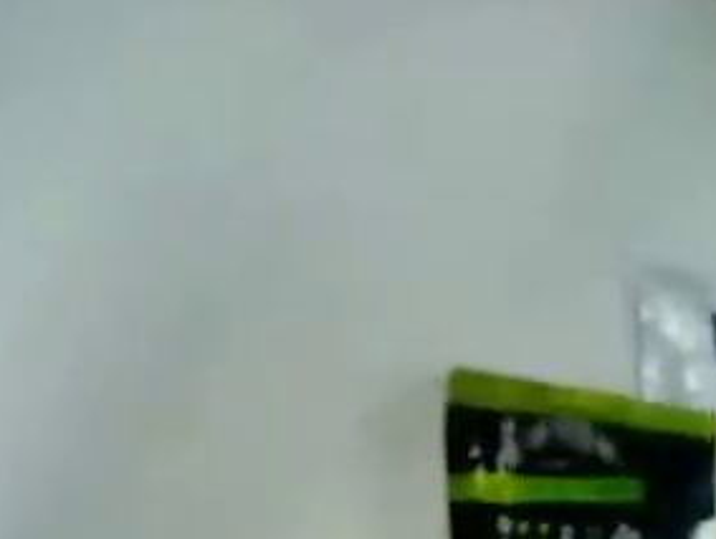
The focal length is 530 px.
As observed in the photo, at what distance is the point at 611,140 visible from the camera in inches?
8.00

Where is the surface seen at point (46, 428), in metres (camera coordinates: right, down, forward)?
(-0.102, 0.043, 0.147)

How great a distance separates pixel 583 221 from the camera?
0.613 ft

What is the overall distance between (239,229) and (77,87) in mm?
103

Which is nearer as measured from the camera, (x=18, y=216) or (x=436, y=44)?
(x=18, y=216)

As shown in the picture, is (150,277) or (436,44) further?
(436,44)

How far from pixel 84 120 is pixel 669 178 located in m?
0.24

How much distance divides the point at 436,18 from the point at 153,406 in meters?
0.19

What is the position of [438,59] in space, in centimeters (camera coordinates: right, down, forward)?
(2.9, -8.7, 20.8)

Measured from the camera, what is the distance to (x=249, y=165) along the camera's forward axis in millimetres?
183

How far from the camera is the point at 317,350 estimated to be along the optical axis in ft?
0.53

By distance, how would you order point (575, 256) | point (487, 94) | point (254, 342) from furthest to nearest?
point (487, 94)
point (575, 256)
point (254, 342)

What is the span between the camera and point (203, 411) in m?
0.15

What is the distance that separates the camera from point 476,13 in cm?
22.1

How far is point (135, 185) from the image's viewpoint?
177 mm

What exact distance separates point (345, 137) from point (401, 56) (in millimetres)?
47

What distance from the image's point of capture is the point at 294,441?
151mm
